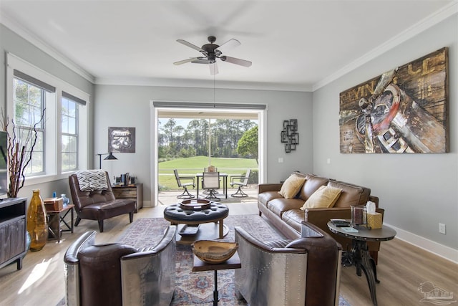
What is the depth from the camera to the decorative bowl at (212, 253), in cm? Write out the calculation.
Edges: (192, 249), (236, 251)
True span across the view ≈ 31.3 cm
Span in the image = sqrt((236 - 192)^2 + (251 - 249)^2) = 44 px
Focal length ≈ 220 px
Depth = focal length * true span / span in the image = 220 * 31.3 / 44 = 156.5 cm
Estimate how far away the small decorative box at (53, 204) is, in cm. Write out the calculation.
Edges: (44, 204), (63, 204)
True span across the view ≈ 27.1 cm
Span in the image = 63 - 44 = 19 px
Depth = focal length * true span / span in the image = 220 * 27.1 / 19 = 313.8 cm
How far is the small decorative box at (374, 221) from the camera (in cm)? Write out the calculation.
Edges: (374, 212), (374, 229)
True span across the view ≈ 14.9 cm
Span in the image = 229 - 212 = 17 px
Depth = focal length * true span / span in the image = 220 * 14.9 / 17 = 192.8 cm
